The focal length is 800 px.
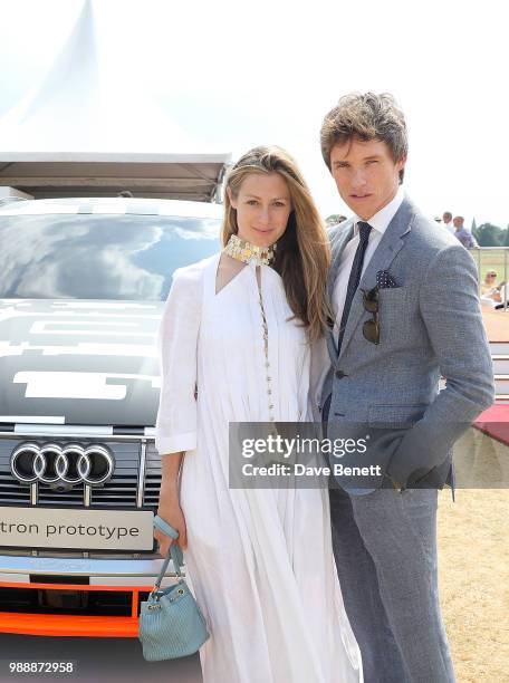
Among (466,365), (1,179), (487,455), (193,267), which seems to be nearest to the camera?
(466,365)

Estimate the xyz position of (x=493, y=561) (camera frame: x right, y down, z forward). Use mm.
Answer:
(1253, 1154, 4188)

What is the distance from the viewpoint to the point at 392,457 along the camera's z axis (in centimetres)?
212

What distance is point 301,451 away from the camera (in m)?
2.46

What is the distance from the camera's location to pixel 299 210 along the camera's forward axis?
8.06 ft

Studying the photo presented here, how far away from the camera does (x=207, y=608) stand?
8.13 ft

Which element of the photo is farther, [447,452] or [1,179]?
[1,179]

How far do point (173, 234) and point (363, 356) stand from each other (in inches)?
94.6

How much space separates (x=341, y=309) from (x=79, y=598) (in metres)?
1.39

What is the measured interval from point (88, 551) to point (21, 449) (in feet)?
1.40

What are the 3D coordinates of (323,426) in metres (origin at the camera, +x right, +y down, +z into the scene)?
(0.21, 0.26, 2.42)

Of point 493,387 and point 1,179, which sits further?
point 1,179

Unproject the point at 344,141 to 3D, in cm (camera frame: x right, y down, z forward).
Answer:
(25, -55, 220)

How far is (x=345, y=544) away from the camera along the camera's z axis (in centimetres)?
254

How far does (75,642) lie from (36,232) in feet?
7.52

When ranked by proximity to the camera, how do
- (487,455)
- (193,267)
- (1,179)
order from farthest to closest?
(1,179) > (487,455) > (193,267)

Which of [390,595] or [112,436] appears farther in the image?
[112,436]

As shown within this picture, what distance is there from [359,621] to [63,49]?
9.78m

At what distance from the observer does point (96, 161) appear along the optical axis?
7418mm

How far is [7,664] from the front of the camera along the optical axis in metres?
2.89

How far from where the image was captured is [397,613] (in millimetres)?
2273

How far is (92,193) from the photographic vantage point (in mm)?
7918

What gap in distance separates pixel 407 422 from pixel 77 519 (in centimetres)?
127
